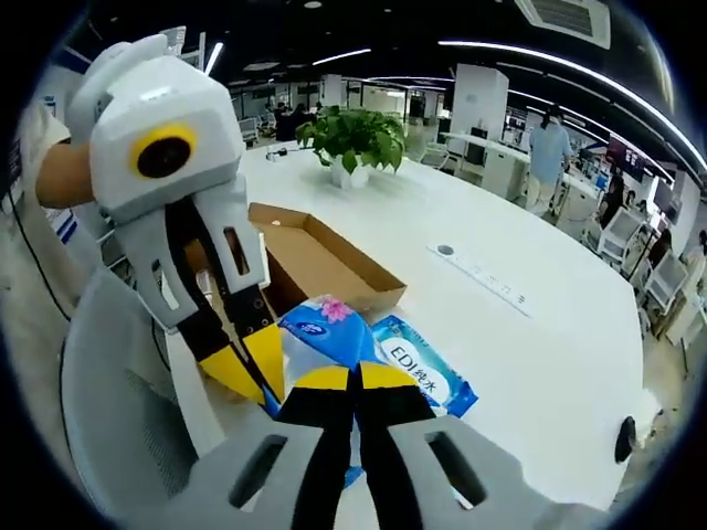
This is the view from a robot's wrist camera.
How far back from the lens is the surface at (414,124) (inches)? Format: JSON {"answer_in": 204.3}
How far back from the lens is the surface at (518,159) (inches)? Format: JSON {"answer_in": 85.9}
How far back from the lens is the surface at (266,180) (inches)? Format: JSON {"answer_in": 34.5}
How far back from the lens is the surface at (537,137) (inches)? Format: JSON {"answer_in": 64.6}
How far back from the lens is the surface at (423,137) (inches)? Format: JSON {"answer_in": 191.6}
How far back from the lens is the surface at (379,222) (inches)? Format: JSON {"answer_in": 23.7}
